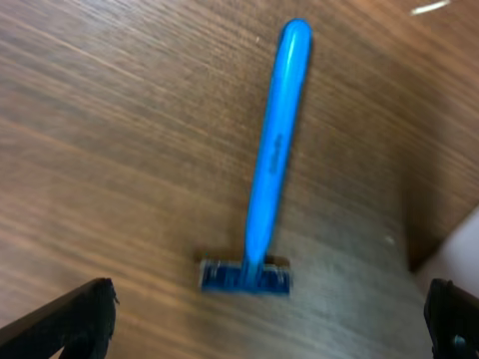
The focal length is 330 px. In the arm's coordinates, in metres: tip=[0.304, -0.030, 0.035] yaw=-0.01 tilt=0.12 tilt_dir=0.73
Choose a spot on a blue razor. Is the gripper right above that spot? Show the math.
Blue razor: at (270, 171)
Where the gripper would land: (261, 233)
Error right in the image ≈ 0.004 m
Error up in the image ≈ 0.026 m
Image right, in the arm's axes = (cos(yaw), sin(yaw)) = (cos(-0.01), sin(-0.01)) = (1.000, -0.010)
Image up, in the arm's axes = (-sin(yaw), cos(yaw)) = (0.010, 1.000)
Move = error right · image right + error up · image up = 0.004 · (1.000, -0.010) + 0.026 · (0.010, 1.000) = (0.004, 0.026) m
Goal = tip + move = (0.304, -0.030) + (0.004, 0.026) = (0.308, -0.004) m
Length of the move = √(0.004² + 0.026²) = 0.026 m
Lined up (within 0.02 m)? 0.026 ≥ 0.02, so no
